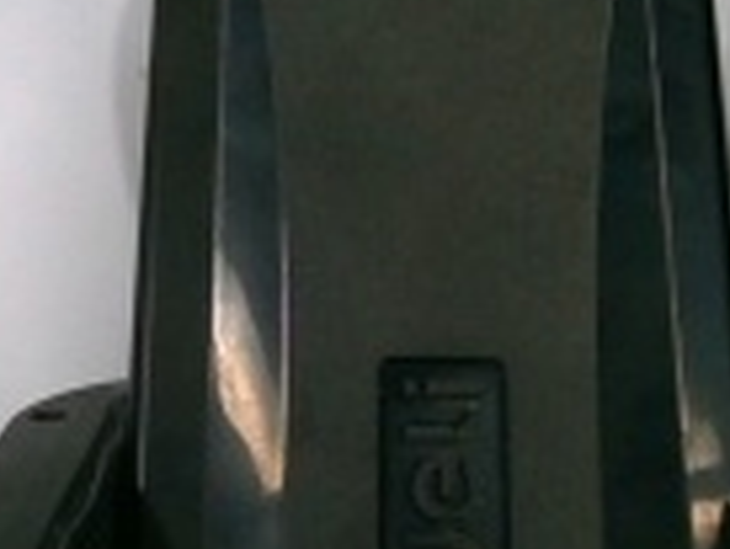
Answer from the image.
[request] Could you tell me how far apart the eraser at column 428, row 226 and point column 412, row 141 really are?
[reply] 0.7 cm.
[request] Can you tell how far the eraser at column 428, row 226 is from the camera?
[reply] 8.5 cm.
[request] Find the real distance, not the image one, between point column 23, row 466 and point column 514, row 317.
[reply] 3.6 cm.
